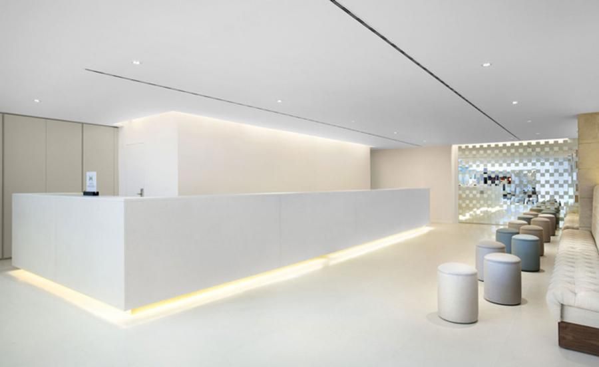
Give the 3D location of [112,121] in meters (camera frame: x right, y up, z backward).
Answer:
(-4.35, 1.44, -8.55)

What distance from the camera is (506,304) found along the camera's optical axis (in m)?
4.79

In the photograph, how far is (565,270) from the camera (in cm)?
451

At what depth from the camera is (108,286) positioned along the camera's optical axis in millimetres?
4484

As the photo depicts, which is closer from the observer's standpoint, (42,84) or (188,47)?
(188,47)

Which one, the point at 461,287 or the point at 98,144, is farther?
the point at 98,144

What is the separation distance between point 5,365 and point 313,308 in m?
3.09

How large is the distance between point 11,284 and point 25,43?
402 cm

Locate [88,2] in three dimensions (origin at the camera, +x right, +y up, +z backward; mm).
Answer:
(-1770, 1514, -3090)

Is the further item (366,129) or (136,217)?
(366,129)

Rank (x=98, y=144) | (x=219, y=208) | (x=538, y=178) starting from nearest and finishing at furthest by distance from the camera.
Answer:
(x=219, y=208), (x=98, y=144), (x=538, y=178)

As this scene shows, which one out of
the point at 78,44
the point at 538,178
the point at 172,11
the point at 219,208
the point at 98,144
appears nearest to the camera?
the point at 172,11

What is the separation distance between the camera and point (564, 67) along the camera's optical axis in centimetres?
484

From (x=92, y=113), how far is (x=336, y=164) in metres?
7.92

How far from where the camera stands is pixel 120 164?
9312mm

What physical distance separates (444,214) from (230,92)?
1116 centimetres

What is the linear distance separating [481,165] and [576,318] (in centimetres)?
1182

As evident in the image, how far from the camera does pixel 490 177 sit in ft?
46.3

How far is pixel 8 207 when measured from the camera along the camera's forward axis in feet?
25.8

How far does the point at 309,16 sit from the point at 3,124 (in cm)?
763

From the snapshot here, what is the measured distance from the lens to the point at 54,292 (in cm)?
541

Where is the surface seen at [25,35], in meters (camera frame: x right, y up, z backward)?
(-2.78, 1.50, -3.75)

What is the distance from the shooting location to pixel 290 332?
391 centimetres
